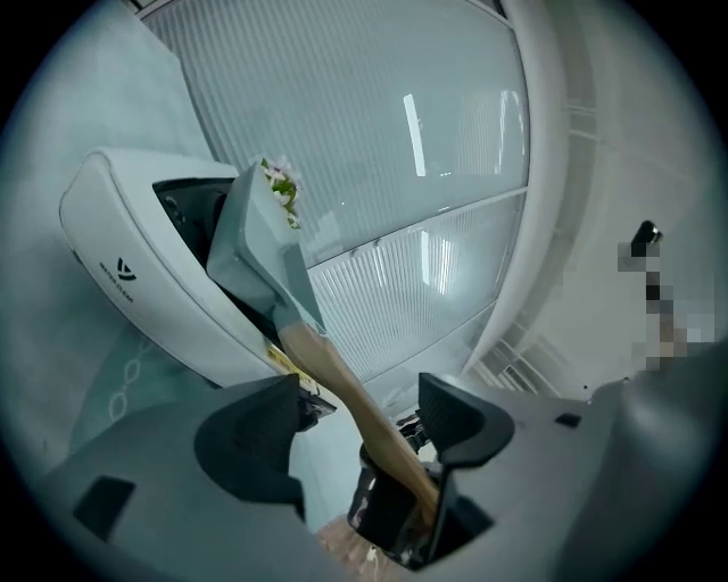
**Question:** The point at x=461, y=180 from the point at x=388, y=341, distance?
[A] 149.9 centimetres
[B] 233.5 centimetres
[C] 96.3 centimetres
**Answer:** [C]

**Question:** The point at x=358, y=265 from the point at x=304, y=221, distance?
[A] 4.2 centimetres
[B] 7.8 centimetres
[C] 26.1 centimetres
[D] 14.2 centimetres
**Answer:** [C]

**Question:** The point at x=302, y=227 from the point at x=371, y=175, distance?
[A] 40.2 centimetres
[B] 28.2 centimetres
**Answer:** [B]

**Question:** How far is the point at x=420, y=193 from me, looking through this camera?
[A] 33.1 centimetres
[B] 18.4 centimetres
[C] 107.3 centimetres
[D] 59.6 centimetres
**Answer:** [D]

